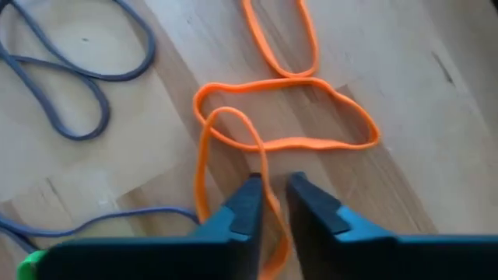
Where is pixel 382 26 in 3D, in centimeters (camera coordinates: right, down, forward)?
(5.3, -4.7, 10.3)

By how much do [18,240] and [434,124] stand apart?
0.184 m

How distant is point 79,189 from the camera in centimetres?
10.7

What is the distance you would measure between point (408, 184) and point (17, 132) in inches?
6.59

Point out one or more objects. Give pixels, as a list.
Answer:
- orange rubber band (284,117)

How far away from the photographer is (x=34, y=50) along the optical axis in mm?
105

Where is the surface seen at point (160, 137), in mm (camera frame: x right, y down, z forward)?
(-40, -1, 106)

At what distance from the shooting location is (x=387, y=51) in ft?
0.339

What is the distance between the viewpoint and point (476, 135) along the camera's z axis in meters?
0.104

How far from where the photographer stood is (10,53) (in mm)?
105

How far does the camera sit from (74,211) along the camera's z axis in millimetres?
108

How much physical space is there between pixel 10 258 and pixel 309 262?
0.419 ft

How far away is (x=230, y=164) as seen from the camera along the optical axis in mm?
106

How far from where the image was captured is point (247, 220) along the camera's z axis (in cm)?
6.4

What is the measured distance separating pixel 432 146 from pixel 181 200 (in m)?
0.108
